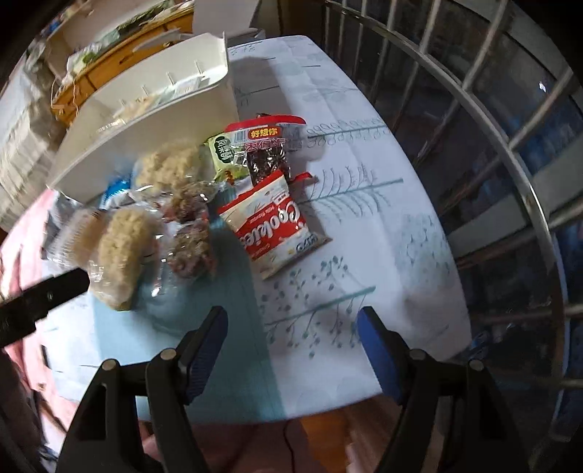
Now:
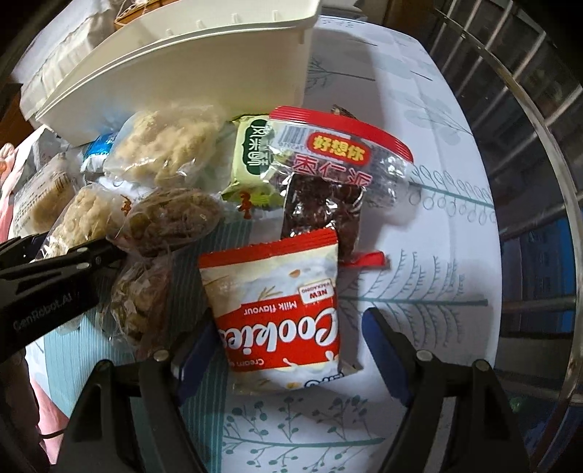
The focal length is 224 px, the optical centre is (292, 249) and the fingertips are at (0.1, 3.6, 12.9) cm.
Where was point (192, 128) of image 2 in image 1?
[183, 153]
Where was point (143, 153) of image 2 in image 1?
[158, 175]
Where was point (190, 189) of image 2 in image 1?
[196, 181]
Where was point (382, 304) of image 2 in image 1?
[323, 199]
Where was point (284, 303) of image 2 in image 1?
[267, 209]
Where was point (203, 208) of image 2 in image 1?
[208, 187]
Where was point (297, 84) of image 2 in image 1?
[232, 110]
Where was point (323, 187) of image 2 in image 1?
[263, 152]
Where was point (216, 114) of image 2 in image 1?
[193, 142]
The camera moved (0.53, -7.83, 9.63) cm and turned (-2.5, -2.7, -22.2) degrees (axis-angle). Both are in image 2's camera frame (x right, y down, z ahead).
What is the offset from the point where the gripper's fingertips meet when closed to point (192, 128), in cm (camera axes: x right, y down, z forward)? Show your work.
Match in image 1: (183, 153)
Lens distortion: large, but it has little effect on this depth
With the camera's turn undone = (183, 153) rotated by (2.5, 2.7, 22.2) degrees = (239, 111)
Shift in x = 239 - 192 = 47 px
Pixels from centre = 239 - 292 = -53 px
Depth = (focal length * move right - pixels from centre * move ahead) / shift = (224 * 0.53 - (-53) * 9.63) / 47 = (118.72 - (-510.39)) / 47 = 629.11 / 47 = 13.4 cm
Right of the camera: about -7.3 cm
Down from the camera: about -8.8 cm
Offset = (right, down, depth) - fingertips = (-7.3, -8.8, 13.4) - (0.1, 3.6, 12.9) = (-7.4, -12.4, 0.5) cm
Between the fingers? no
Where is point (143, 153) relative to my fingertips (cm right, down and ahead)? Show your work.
Match in image 1: (158, 175)
Lens distortion: too large to triangulate
Estimated depth: about 12.0 cm
Right of the camera: about -10.5 cm
Down from the camera: about -6.7 cm
Offset = (right, down, depth) - fingertips = (-10.5, -6.7, 12.0) - (0.1, 3.6, 12.9) = (-10.6, -10.3, -0.9) cm
Between the fingers? no
